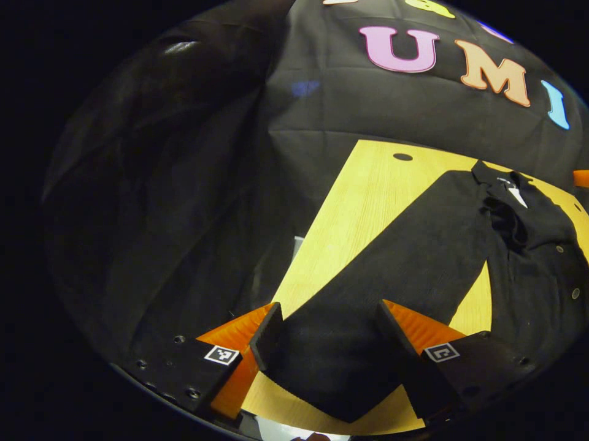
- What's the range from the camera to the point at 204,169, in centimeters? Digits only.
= 45.3
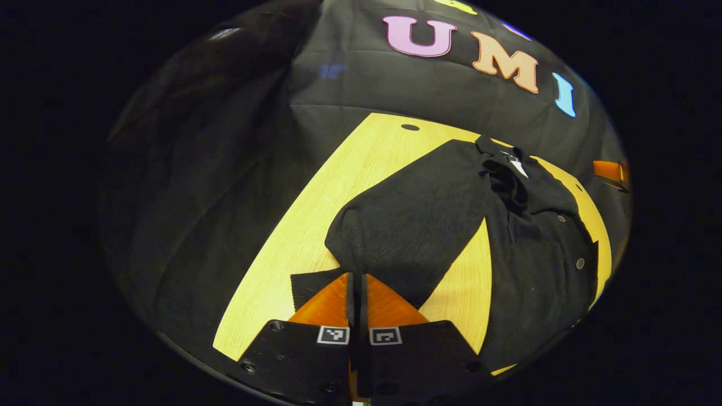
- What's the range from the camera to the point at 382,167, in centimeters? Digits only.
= 26.1
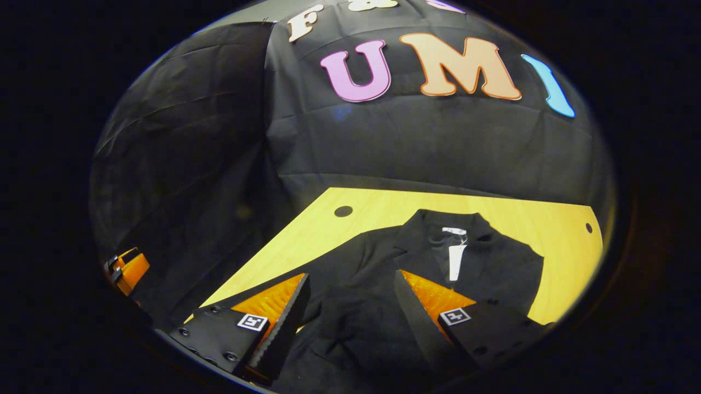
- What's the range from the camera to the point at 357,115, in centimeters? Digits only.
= 59.1
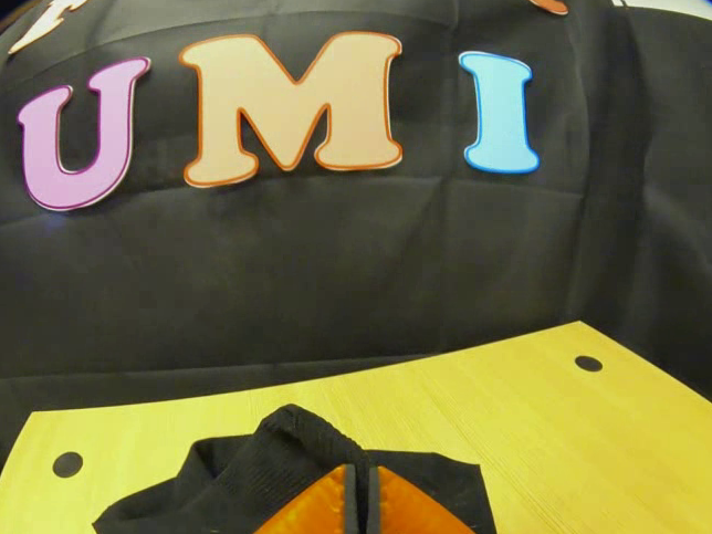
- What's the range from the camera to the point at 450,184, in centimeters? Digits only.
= 56.3
